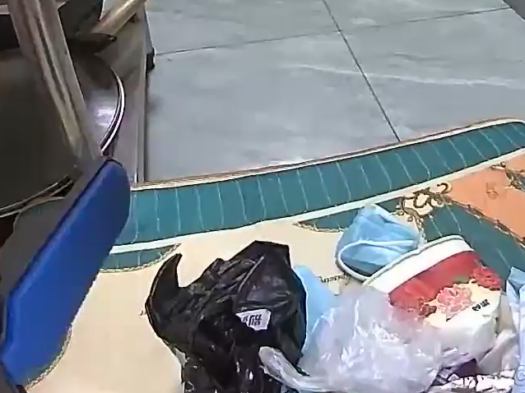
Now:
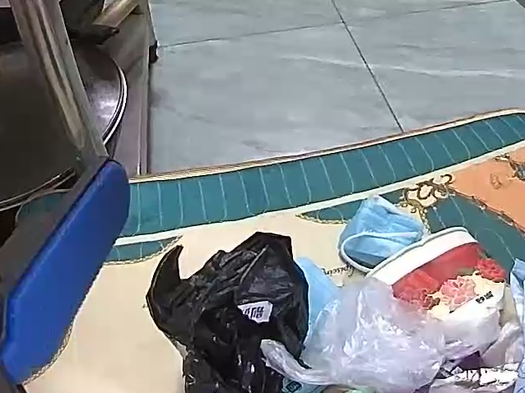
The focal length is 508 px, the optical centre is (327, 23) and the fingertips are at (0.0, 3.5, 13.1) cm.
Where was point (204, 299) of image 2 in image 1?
[203, 307]
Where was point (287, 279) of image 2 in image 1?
[285, 288]
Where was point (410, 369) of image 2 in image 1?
[406, 376]
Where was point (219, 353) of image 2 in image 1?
[217, 361]
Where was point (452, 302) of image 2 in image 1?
[449, 311]
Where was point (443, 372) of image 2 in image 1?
[439, 379]
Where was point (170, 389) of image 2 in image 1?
out of view
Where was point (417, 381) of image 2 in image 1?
[414, 388]
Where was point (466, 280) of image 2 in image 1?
[462, 289]
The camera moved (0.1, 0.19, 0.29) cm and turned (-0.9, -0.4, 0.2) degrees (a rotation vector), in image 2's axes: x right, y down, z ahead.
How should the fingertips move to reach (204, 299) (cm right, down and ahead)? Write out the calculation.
Same point in image 1: (203, 307)
Lens distortion: too large to triangulate
Depth by eye ≈ 23.2 cm
Right of the camera ≈ -6.5 cm
Down from the camera ≈ 14.4 cm
Offset = (right, down, depth) − fingertips = (-6.5, 14.4, 23.2) − (0.0, 3.5, 13.1) = (-6.5, 10.9, 10.1) cm
Between the fingers? no
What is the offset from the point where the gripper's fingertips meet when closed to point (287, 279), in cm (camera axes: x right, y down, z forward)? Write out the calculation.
Same point in image 1: (285, 288)
Lens distortion: too large to triangulate
Depth by eye ≈ 26.3 cm
Right of the camera ≈ -2.3 cm
Down from the camera ≈ 14.6 cm
Offset = (right, down, depth) − fingertips = (-2.3, 14.6, 26.3) − (0.0, 3.5, 13.1) = (-2.3, 11.1, 13.2) cm
Between the fingers? no
